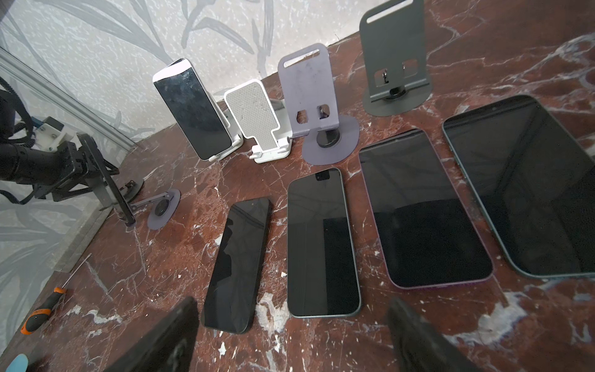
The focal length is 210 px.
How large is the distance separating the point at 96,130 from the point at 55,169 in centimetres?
46.1

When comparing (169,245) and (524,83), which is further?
(169,245)

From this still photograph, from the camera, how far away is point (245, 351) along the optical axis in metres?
0.208

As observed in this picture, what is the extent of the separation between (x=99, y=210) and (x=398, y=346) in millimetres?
660

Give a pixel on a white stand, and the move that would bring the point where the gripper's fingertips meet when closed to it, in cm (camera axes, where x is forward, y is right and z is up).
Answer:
(238,143), offset (29.1, -9.4, 12.6)

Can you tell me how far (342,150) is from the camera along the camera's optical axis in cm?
27.5

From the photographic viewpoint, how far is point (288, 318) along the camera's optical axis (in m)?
0.204

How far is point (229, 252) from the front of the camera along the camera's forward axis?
27.0 centimetres

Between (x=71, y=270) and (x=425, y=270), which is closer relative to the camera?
(x=425, y=270)

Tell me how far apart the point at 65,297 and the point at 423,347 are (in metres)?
0.641

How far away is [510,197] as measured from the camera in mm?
163

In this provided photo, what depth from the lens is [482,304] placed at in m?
0.147

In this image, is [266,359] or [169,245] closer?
[266,359]

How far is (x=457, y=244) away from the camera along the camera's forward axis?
16.4 centimetres

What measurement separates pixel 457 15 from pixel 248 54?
0.401 metres

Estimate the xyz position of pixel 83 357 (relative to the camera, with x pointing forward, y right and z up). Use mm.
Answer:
(314, -310, -239)

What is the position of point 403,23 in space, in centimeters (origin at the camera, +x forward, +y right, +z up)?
(20.7, 11.3, 15.2)

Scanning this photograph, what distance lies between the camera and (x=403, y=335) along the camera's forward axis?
81 millimetres
